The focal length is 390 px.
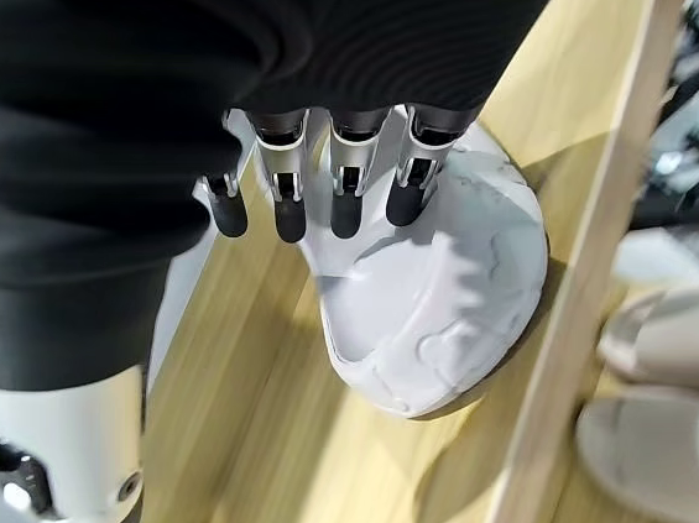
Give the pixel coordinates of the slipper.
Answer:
(444, 282)

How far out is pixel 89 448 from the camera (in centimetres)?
6.3

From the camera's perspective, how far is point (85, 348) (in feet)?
0.184

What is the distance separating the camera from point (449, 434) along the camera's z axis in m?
0.160

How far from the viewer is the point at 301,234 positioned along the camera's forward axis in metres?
0.168

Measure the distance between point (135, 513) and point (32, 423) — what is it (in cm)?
3.6

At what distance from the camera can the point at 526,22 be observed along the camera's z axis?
73mm

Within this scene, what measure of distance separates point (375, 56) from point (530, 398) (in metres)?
0.120

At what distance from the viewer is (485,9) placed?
6.6cm

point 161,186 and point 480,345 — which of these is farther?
point 480,345

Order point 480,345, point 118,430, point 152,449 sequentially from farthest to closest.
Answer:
point 152,449
point 480,345
point 118,430

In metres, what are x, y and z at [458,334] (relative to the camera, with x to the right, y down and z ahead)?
(0.036, 0.025, 0.134)

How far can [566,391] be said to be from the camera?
5.68 inches

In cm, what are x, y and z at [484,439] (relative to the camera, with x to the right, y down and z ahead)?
(5.0, 6.6, 14.6)

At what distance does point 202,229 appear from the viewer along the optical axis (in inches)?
2.48

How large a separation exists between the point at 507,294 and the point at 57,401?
125 millimetres

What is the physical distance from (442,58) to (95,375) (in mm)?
81

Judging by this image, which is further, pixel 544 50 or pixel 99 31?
pixel 544 50
